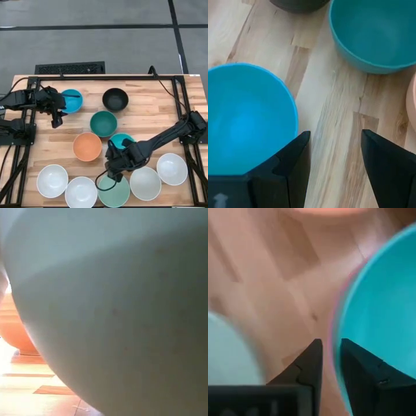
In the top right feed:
Horizontally, the blue plastic bowl near column 229, row 118 is offset from the gripper to the left.
To be level with the blue plastic bowl near column 229, row 118, the gripper must still advance 5.9 in.
